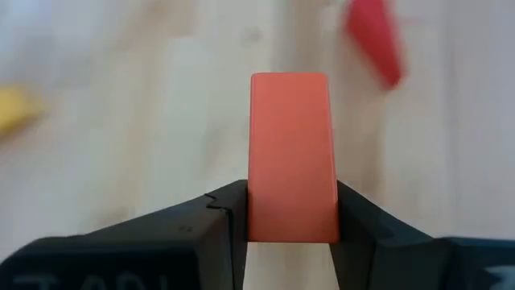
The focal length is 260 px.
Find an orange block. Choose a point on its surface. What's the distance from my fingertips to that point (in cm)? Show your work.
Where the fingertips would meet: at (284, 193), depth ~ 11.0 cm
Orange block: at (292, 178), depth ~ 9.1 cm
Forward = object depth - fingertip depth = 9.1 - 11.0 = -1.9 cm
Right of the fingertips ~ 0.1 cm
Down from the fingertips ~ -0.8 cm
Distance = sqrt(forward**2 + right**2 + down**2) = sqrt((-1.9)**2 + 0.1**2 + (-0.8)**2) = 2.1 cm
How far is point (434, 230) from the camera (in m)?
0.171
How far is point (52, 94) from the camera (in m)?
0.236
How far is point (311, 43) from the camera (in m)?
0.211
